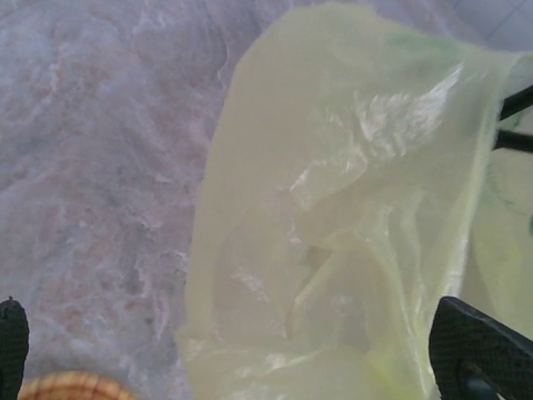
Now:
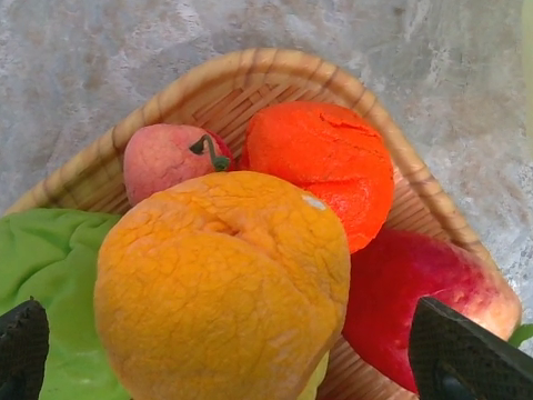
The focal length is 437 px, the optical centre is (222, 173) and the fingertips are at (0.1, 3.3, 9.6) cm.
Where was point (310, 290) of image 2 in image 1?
out of view
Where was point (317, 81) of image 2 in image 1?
[87, 390]
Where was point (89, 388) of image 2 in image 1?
out of view
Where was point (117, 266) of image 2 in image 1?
out of view
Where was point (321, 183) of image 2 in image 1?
out of view
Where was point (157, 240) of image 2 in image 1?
out of view
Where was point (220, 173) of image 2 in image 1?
out of view
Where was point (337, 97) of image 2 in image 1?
[103, 399]
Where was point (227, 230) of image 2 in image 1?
out of view
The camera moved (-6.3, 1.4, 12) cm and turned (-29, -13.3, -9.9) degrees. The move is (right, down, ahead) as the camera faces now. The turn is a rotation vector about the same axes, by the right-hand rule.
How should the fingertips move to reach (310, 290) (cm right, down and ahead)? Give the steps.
Same point in image 1: out of view, so can't triangulate
Estimated depth ~ 10.4 cm
Right of the camera = (x - centre x) * depth / focal length = (310 - 222) * 10.4 / 437 = 2.1 cm
Down from the camera = (y - centre y) * depth / focal length = (290 - 173) * 10.4 / 437 = 2.8 cm
From the fingertips = (right, down, depth) - fingertips = (2.1, 2.8, 10.4) - (0.1, 3.3, 9.6) = (2.0, -0.5, 0.8) cm
Is that point where the fingertips would close? maybe
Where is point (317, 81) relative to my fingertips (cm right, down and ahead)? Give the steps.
Same point in image 1: (87, 390)
Lens distortion: small
With the camera's turn undone = (87, 390) rotated by (29, 13.3, 9.9) degrees = (189, 135)
Parallax in x = 189 - 317 = -128 px
Pixels from centre = 189 - 222 = -33 px
Depth = (focal length * move right - pixels from centre * move ahead) / parallax = (437 * (-6.3) - (-33) * 12) / (-128) = (-2753.1 - (-396)) / (-128) = -2357.1 / (-128) = 18.4 cm
Right of the camera = (x - centre x) * depth / focal length = (317 - 222) * 18.4 / 437 = 4.0 cm
Down from the camera = (y - centre y) * depth / focal length = (81 - 173) * 18.4 / 437 = -3.9 cm
From the fingertips = (right, down, depth) - fingertips = (4.0, -3.9, 18.4) - (0.1, 3.3, 9.6) = (3.9, -7.2, 8.8) cm
Is that point where the fingertips would close? no
